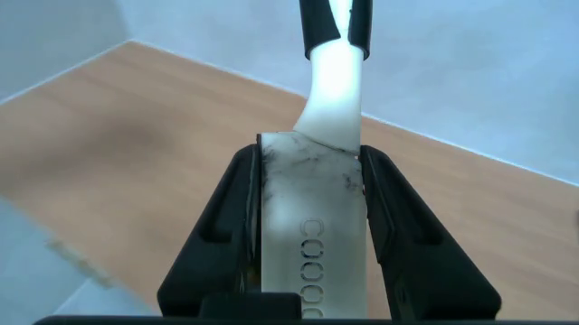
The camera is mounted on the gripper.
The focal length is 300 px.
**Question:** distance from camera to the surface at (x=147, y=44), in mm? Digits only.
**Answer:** 1033

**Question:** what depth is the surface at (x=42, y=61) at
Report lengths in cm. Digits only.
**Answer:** 82.0

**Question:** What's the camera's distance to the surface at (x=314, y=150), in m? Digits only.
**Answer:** 0.128

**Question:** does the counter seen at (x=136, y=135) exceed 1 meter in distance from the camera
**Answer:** No

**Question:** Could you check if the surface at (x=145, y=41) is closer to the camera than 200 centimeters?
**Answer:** Yes

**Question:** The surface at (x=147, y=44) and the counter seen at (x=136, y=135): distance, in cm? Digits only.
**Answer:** 46.7

